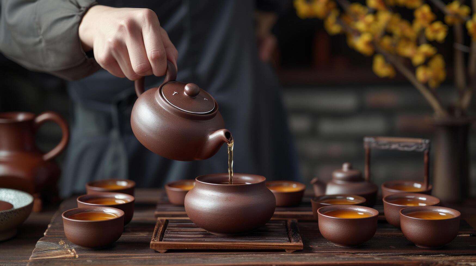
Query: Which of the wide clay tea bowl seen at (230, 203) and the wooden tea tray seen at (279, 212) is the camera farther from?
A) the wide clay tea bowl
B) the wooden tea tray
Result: B)
